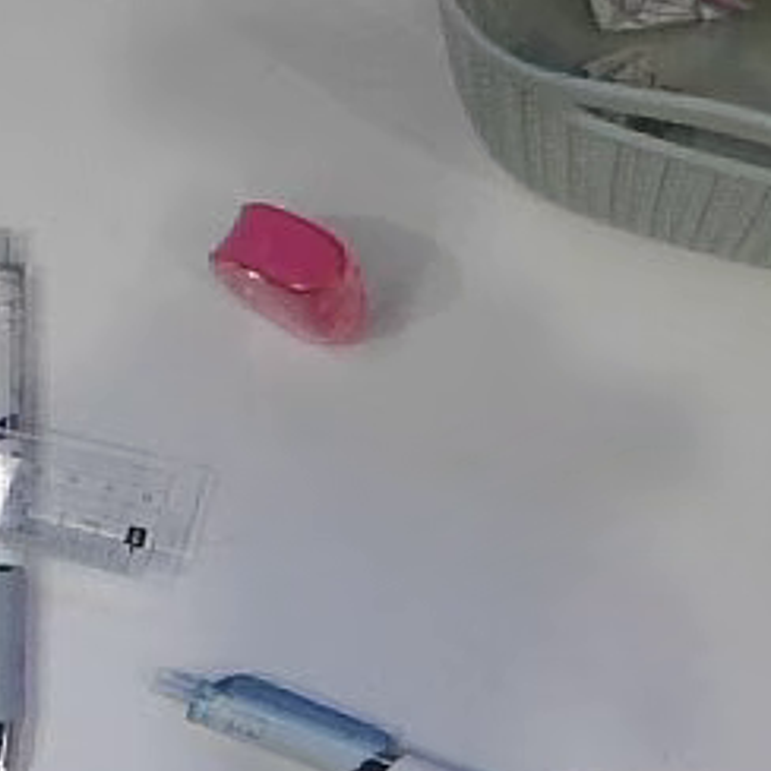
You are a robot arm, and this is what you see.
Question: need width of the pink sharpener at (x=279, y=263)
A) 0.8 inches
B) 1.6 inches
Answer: B) 1.6 inches

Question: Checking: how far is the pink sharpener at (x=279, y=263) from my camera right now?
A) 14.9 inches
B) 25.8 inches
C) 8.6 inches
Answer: A) 14.9 inches

